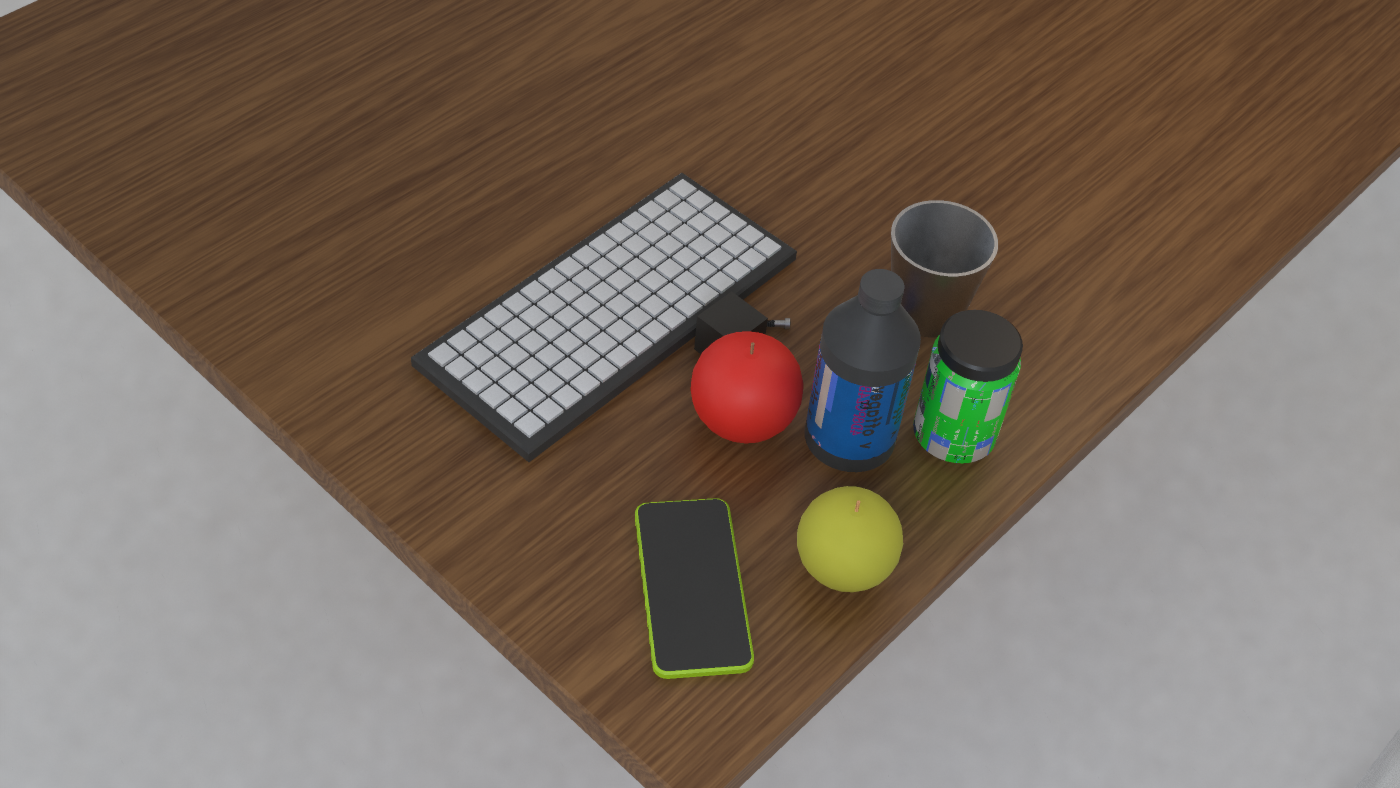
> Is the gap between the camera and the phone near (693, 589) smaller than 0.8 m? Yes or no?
No.
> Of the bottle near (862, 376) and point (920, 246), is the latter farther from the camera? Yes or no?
Yes.
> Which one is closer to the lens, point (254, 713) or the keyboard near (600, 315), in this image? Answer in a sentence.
Between point (254, 713) and the keyboard near (600, 315), the one that comes first in depth is the keyboard near (600, 315).
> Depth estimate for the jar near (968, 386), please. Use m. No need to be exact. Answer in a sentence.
From the viewpoint of this photo, the jar near (968, 386) is 1.1 m away.
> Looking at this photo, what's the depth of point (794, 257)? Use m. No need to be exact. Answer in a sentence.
The scene depth at point (794, 257) is 1.3 m.
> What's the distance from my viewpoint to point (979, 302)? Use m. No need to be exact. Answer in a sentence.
Point (979, 302) lies at roughly 1.3 m from the camera.
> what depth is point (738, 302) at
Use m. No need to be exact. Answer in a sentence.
Point (738, 302) is at a depth of 1.3 m.
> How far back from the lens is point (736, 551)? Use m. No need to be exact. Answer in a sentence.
The distance from the camera to point (736, 551) is 1.1 m.
